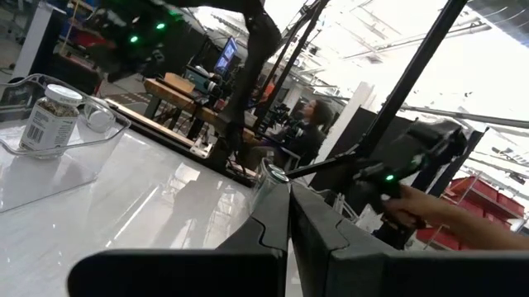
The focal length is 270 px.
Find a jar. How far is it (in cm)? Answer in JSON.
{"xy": [52, 120], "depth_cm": 40.6}
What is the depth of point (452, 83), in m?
3.707
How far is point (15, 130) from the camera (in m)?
0.450
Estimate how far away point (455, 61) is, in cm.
331.4
